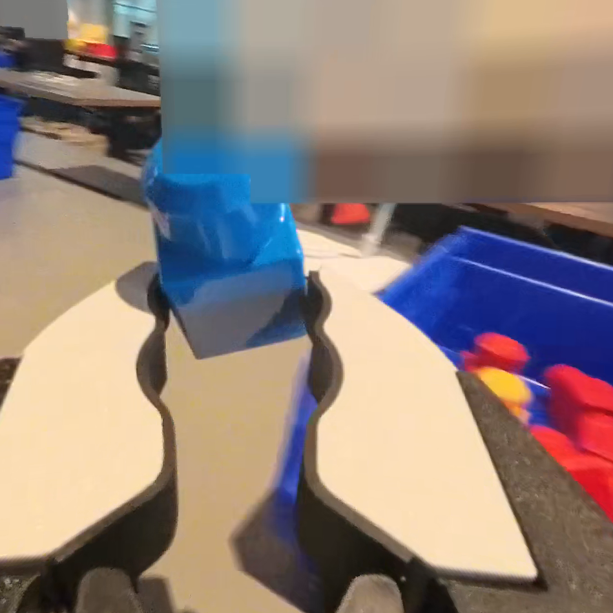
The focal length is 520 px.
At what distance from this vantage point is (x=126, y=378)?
8.4 cm

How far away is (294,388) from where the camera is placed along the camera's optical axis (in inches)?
14.34

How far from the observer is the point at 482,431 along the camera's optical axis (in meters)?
0.083

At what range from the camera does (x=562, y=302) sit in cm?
41.4

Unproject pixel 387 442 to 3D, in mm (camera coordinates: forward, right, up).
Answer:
(78, 11, -20)

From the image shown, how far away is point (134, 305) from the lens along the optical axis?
0.102 m

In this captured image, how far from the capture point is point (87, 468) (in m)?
0.068

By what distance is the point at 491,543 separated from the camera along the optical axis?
0.220ft

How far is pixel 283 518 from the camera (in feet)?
0.719

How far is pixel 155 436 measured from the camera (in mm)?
75

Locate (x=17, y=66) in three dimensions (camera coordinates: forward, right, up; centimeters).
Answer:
(346.4, -209.5, 171.1)

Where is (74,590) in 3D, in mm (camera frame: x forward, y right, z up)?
(61, -29, -35)
